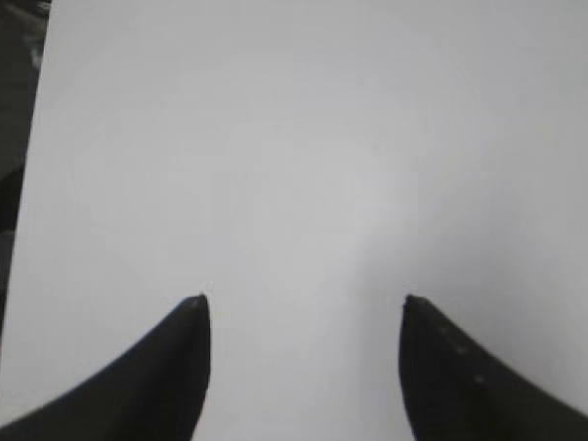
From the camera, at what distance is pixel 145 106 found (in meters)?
0.389

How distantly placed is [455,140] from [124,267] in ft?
0.890

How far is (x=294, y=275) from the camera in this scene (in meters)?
0.360

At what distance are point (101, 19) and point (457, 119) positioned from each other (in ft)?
0.986

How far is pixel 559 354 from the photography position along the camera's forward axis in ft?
1.066

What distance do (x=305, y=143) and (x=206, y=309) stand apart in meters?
0.263

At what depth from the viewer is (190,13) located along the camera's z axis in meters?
0.385

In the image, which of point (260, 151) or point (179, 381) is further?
point (260, 151)

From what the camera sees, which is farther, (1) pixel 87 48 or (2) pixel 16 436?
(1) pixel 87 48

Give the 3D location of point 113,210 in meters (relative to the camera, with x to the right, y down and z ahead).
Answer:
(-0.146, -0.008, 0.389)

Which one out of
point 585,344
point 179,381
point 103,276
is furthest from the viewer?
point 103,276

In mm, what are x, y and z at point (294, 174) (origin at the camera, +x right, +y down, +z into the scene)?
(0, -35, 364)

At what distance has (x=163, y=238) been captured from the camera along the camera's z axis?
1.248 feet

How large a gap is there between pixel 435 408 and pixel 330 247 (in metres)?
0.261

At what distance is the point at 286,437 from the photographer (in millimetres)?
356

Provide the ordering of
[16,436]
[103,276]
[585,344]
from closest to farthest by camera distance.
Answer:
[16,436] → [585,344] → [103,276]

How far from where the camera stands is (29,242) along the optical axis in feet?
1.319

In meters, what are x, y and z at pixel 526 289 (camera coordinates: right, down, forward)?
(0.158, 0.046, 0.330)

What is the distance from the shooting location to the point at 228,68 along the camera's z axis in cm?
37.7

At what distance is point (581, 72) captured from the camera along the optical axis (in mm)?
331

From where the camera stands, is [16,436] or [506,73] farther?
[506,73]

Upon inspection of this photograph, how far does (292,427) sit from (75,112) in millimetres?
304

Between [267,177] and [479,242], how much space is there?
0.160 m
